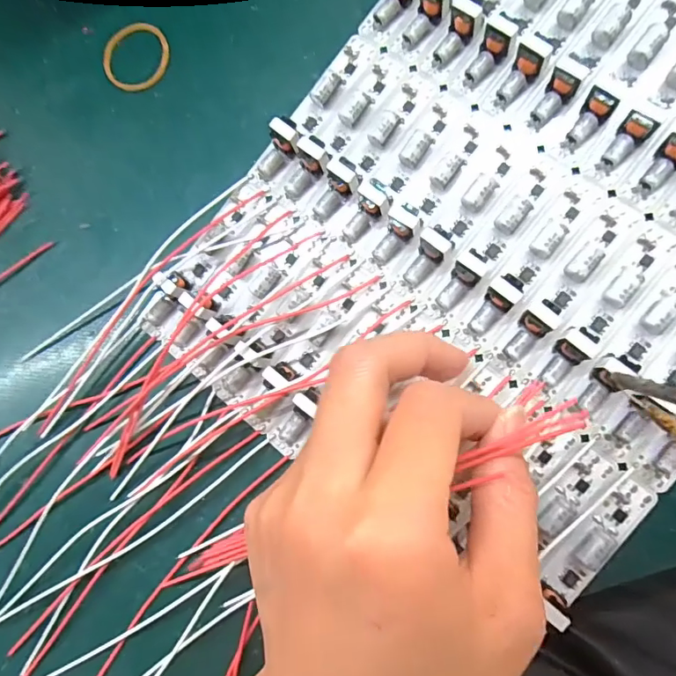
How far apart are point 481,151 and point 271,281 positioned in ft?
0.31

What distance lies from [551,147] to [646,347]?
0.263 ft

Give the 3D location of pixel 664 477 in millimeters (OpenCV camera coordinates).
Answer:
(110, 47, 167)

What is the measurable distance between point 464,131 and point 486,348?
0.08m

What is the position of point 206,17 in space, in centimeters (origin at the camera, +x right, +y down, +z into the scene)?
(-5.7, -13.9, 21.4)

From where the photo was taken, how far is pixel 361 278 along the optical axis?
192 mm

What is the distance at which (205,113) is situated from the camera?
0.685 feet

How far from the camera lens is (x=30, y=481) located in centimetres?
21.1

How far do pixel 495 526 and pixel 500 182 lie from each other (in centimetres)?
12.3

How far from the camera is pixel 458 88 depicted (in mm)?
192

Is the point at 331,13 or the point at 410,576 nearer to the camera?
the point at 410,576

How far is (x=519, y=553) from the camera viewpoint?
12.8 cm

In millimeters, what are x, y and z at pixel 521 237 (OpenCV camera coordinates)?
(68, -37, 182)

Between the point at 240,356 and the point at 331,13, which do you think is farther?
the point at 331,13

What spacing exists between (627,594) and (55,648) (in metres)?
0.30

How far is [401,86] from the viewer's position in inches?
7.69

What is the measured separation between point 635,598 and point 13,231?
388mm

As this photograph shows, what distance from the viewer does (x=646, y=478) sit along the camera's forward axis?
168 millimetres

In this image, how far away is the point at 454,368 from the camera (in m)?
0.16

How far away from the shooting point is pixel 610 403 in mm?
171

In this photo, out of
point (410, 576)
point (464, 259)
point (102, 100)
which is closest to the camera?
point (410, 576)

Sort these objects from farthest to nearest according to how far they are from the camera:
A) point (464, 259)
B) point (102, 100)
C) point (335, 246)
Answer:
point (102, 100) > point (335, 246) > point (464, 259)
